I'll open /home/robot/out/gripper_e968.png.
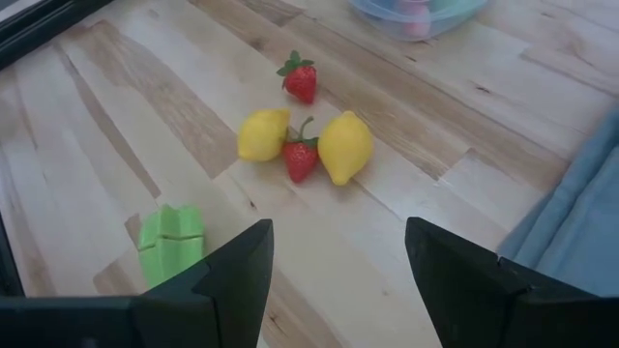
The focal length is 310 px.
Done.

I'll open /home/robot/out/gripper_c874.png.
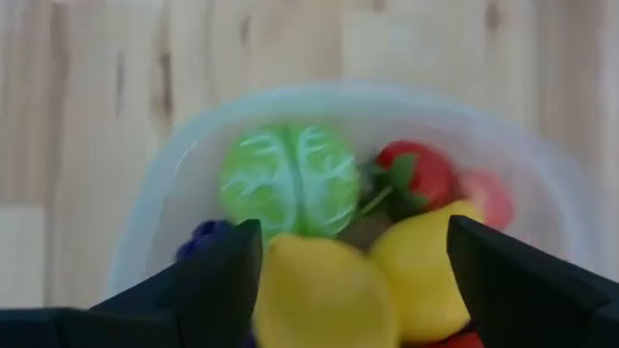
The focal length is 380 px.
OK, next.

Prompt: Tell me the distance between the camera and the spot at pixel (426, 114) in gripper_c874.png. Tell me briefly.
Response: Depth: 0.177 m.

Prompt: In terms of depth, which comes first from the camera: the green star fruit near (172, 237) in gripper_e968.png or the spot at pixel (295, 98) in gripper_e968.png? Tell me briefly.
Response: The green star fruit near (172, 237) in gripper_e968.png is closest.

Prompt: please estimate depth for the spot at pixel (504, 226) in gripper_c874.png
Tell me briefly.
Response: That's 0.148 m.

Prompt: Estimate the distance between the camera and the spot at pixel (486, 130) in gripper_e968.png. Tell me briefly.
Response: 0.267 m, roughly.

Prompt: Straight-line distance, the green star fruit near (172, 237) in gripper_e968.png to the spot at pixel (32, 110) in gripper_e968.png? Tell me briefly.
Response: Around 0.330 m, point to point.

